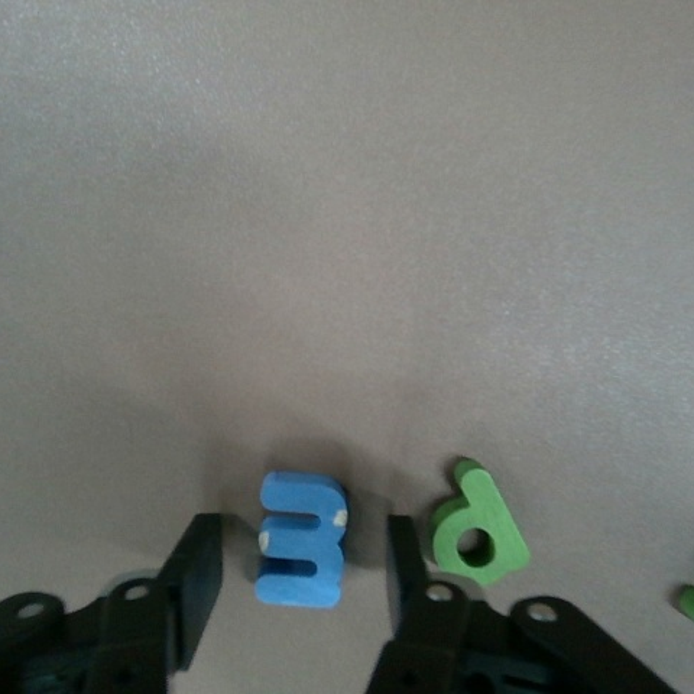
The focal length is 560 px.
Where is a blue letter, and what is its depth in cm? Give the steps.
Position in the image: (301, 540)
Edge pixels: (298, 605), (306, 473)
Size in pixels = √((306 − 298)² + (605 − 473)²) = 132 px
Actual size ≈ 3.7 cm
Depth = focal length × actual size / size in pixels = 560 × 3.7 / 132 = 15.7 cm
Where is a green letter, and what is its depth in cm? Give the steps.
Position in the image: (479, 527)
Edge pixels: (430, 545), (507, 505)
Size in pixels = √((507 − 430)² + (545 − 505)²) = 87 px
Actual size ≈ 2.4 cm
Depth = focal length × actual size / size in pixels = 560 × 2.4 / 87 = 15.4 cm
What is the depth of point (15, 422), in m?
0.154
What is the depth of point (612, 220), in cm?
14.6
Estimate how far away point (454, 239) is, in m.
0.146
